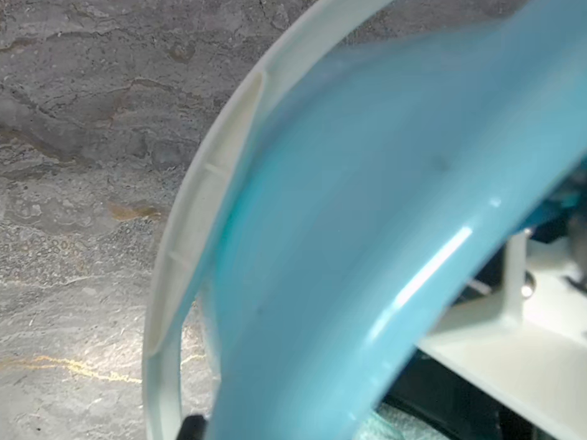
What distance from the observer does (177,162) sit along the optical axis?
0.22m

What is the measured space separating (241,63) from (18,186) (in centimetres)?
13.2

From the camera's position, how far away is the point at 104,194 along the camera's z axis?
210mm

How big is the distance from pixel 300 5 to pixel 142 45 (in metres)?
0.09

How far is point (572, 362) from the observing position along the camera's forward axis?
108 millimetres

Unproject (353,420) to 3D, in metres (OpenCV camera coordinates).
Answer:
(0.008, 0.026, 0.061)

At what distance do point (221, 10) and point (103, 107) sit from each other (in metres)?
0.08

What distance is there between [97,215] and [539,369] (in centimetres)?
19.4

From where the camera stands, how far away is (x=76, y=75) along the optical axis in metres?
0.20

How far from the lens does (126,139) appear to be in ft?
0.69

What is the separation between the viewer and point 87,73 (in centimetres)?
20.1

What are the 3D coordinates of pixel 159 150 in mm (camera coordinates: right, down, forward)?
(-73, -35, 217)

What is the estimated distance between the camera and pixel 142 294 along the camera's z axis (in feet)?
0.72

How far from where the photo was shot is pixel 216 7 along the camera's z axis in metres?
0.22

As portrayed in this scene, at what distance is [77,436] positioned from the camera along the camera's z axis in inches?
8.53

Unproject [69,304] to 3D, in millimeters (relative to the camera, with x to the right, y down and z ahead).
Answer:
(-120, 42, 209)

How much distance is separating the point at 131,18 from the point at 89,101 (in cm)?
4.5

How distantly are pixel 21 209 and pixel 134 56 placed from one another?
0.09 meters
